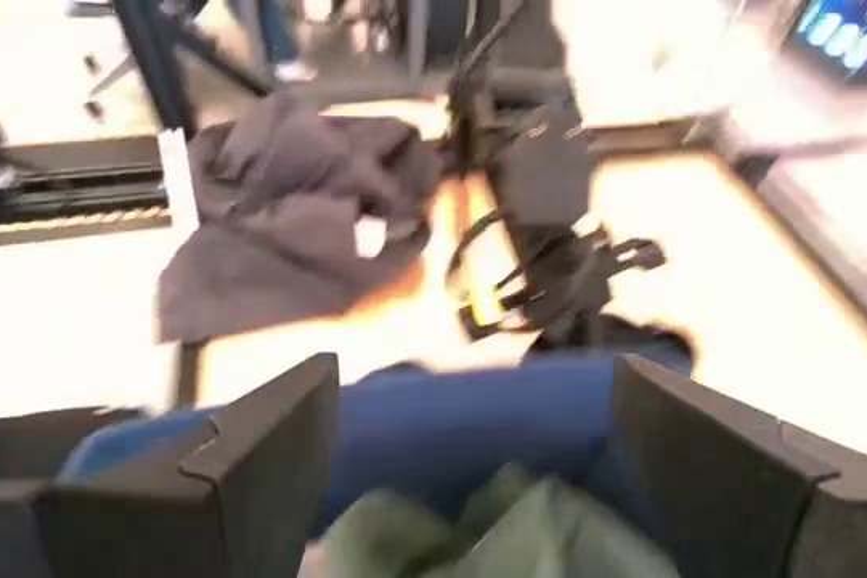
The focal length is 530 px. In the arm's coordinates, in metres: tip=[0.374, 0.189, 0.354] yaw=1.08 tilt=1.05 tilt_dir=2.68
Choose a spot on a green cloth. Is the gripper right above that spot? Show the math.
Green cloth: at (535, 530)
Going straight down, the gripper lands at: (469, 557)
Gap right in the image ≈ 0.028 m
Gap up in the image ≈ 0.008 m
Image right, in the arm's axes = (cos(yaw), sin(yaw)) = (cos(1.08), sin(1.08)) = (0.471, 0.882)
Image up, in the arm's axes = (-sin(yaw), cos(yaw)) = (-0.882, 0.471)
Move = gap right × image right + gap up × image up = 0.028 × (0.471, 0.882) + 0.008 × (-0.882, 0.471) = (0.006, 0.028) m
Target = tip + move = (0.374, 0.189) + (0.006, 0.028) = (0.380, 0.217) m
Distance to move = √(0.006² + 0.028²) = 0.029 m
Lined up (within 0.02 m)? 0.029 ≥ 0.02, so no
